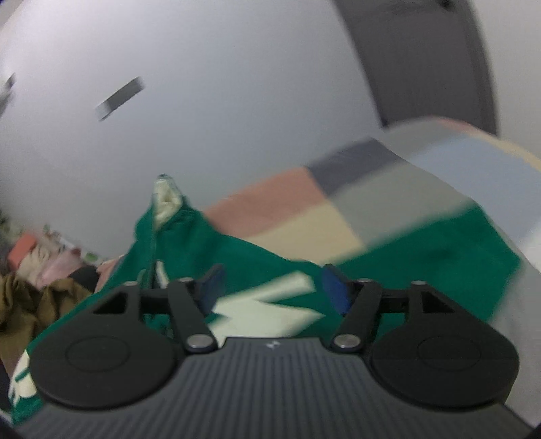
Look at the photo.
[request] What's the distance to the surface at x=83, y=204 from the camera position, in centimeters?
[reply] About 139.3 centimeters.
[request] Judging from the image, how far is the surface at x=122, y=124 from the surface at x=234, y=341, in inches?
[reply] About 63.3 inches.
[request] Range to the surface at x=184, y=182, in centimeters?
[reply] About 148.9 centimeters.
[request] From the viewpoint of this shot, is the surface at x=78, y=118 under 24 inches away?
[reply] No.
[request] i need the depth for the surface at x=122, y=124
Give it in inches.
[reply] About 49.6 inches.
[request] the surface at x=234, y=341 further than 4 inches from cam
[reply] No.
